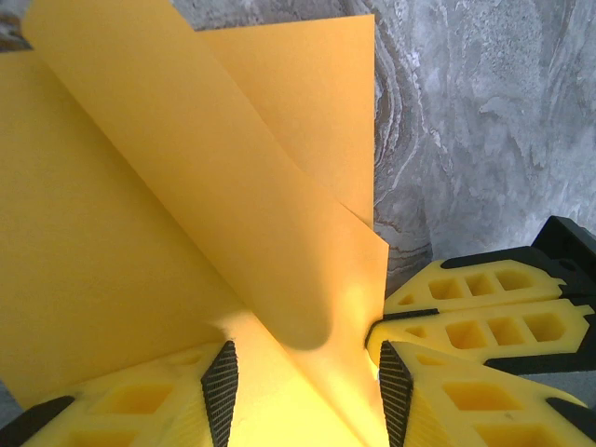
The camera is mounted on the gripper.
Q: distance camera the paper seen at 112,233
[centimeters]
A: 6.6 centimeters
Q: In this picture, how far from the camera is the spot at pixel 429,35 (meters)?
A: 0.115 meters
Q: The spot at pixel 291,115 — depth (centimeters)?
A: 8.5 centimeters
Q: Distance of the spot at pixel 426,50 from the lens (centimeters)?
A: 11.6 centimeters
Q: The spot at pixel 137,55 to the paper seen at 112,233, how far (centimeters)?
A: 3.1 centimeters
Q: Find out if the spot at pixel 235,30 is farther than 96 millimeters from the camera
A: no
